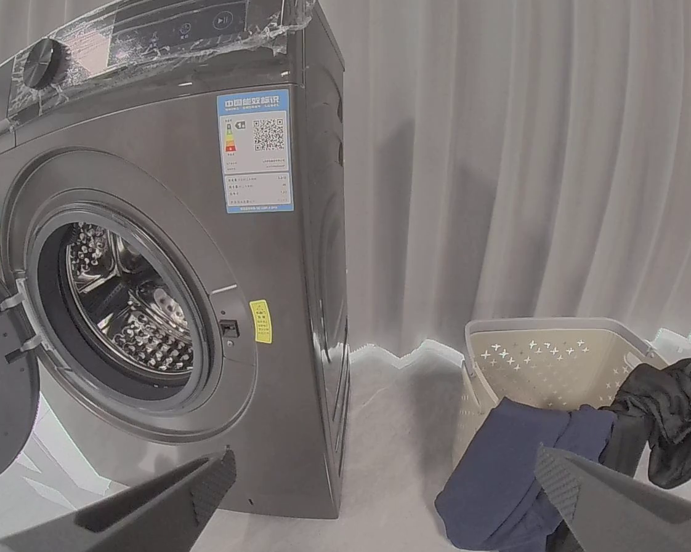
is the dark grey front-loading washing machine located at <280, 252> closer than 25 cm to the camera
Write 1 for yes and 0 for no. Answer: 0
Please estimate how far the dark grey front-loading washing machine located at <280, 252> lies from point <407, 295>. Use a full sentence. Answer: The dark grey front-loading washing machine located at <280, 252> and point <407, 295> sit about 65 cm from each other.
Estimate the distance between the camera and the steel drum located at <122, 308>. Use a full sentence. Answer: The camera depth at the steel drum located at <122, 308> is 67 cm.
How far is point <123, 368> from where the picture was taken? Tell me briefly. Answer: Point <123, 368> appears at a camera distance of 50 cm.
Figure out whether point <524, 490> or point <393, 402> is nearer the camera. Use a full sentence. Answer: Between point <393, 402> and point <524, 490>, the one more in the foreground is point <524, 490>.
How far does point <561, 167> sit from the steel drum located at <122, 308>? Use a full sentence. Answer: The steel drum located at <122, 308> and point <561, 167> are 115 cm apart.
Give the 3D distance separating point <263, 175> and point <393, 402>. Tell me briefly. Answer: The estimated distance from point <393, 402> to point <263, 175> is 75 cm.
